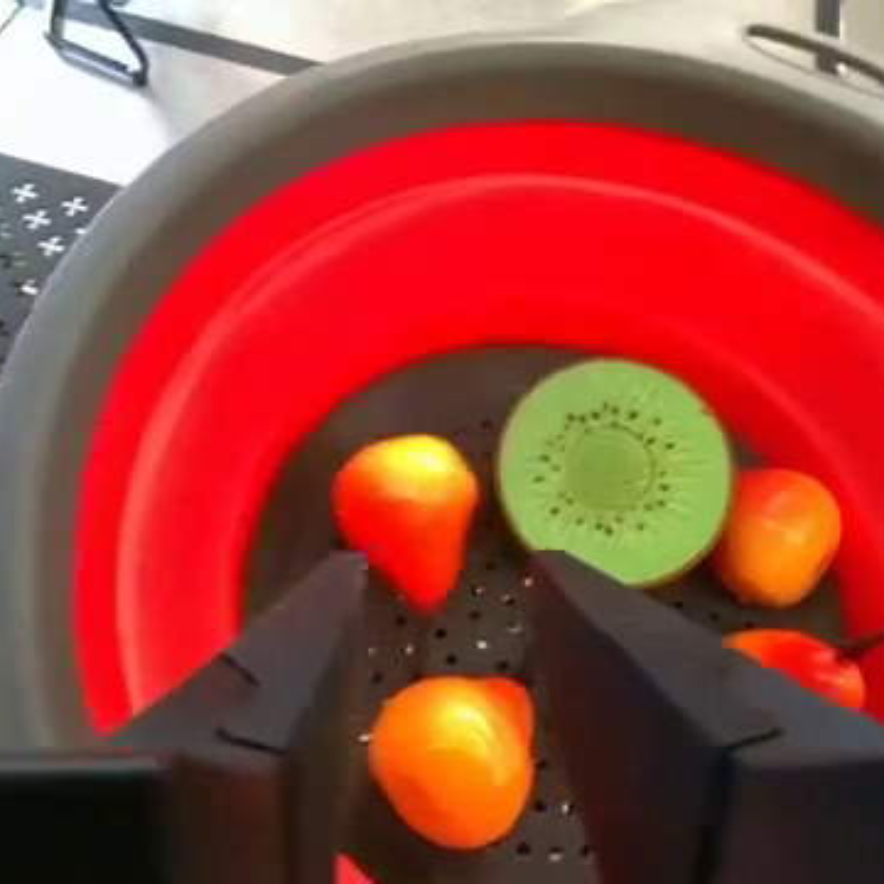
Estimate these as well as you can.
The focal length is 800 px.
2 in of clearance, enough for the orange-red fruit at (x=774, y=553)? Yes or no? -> yes
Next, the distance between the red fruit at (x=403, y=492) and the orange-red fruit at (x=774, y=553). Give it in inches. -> 3.0 in
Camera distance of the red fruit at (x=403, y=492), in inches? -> 6.1 in
